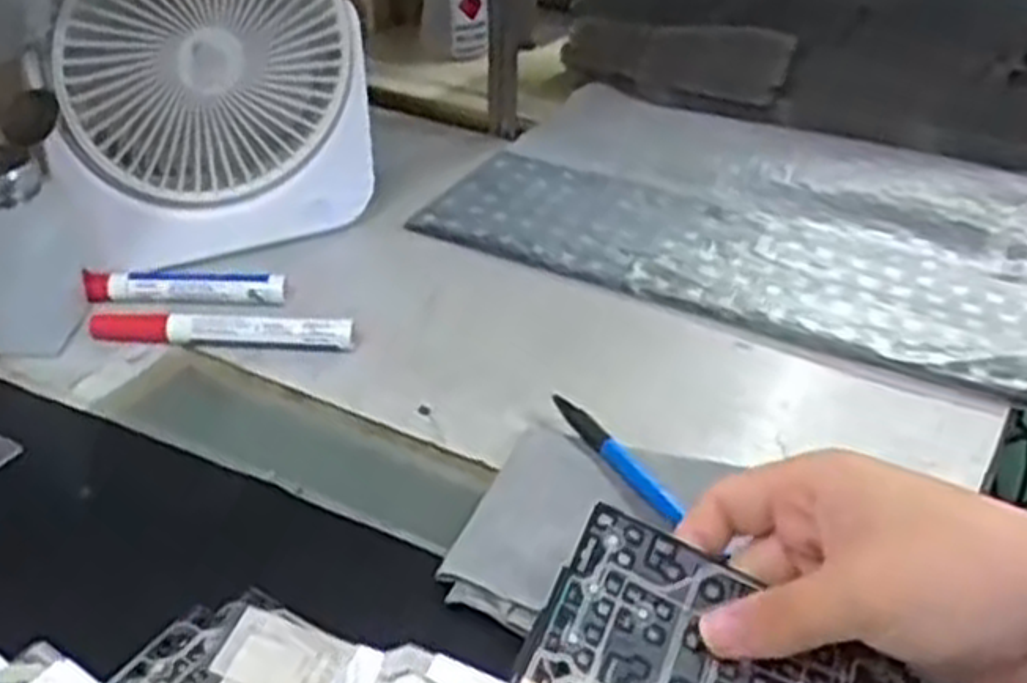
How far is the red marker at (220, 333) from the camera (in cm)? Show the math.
Edge pixels: (88, 325), (353, 335)
True size across the view ≈ 14.0 cm
Size in pixels = sqrt((353 - 88)^2 + (335 - 325)^2) = 265 px
Focal length ≈ 1120 px
Distance = focal length * true size / size in pixels = 1120 * 14.0 / 265 = 59.2 cm
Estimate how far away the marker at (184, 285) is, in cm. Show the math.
Edge pixels: (83, 285), (286, 289)
True size across the view ≈ 11.4 cm
Size in pixels = sqrt((286 - 83)^2 + (289 - 285)^2) = 203 px
Distance = focal length * true size / size in pixels = 1120 * 11.4 / 203 = 62.9 cm
